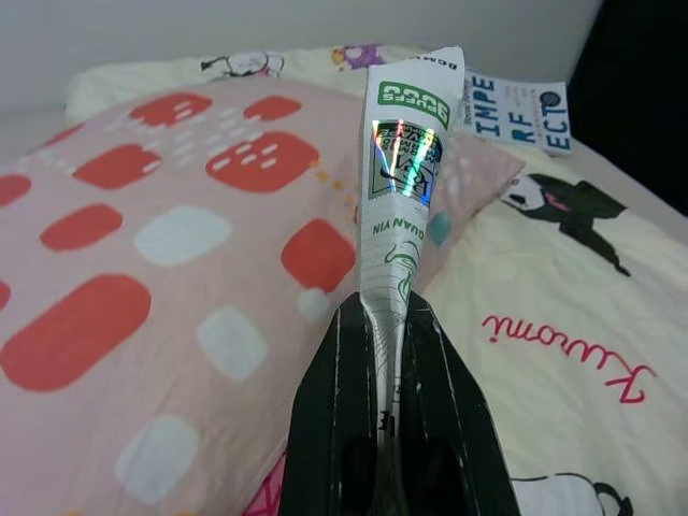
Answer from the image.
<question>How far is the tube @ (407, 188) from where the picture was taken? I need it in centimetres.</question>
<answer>11.1</answer>
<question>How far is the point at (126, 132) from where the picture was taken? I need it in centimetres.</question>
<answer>39.1</answer>
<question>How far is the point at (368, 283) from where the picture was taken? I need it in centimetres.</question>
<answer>10.2</answer>
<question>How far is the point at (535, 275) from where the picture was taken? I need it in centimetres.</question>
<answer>46.8</answer>
